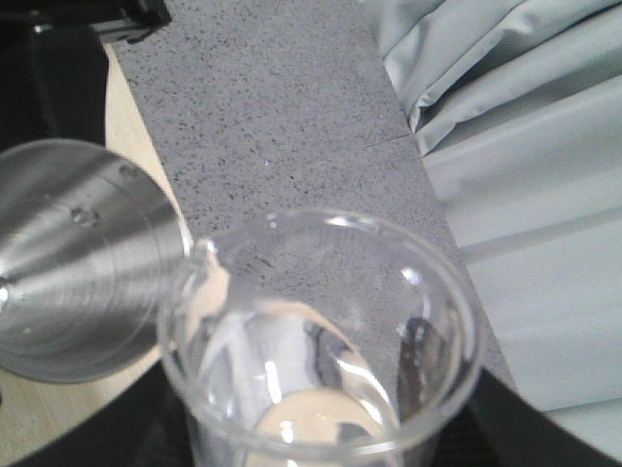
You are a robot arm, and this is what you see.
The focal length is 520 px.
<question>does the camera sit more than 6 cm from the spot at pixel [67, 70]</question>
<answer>Yes.</answer>
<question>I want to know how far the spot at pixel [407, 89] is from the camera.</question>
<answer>53.3 cm.</answer>
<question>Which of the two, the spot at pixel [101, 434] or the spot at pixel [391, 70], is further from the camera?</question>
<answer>The spot at pixel [391, 70].</answer>
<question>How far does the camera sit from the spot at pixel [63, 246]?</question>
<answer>11.3 cm.</answer>
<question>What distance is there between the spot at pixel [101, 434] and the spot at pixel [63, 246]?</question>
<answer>5.2 cm.</answer>
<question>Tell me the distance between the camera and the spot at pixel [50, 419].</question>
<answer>20.6 cm.</answer>
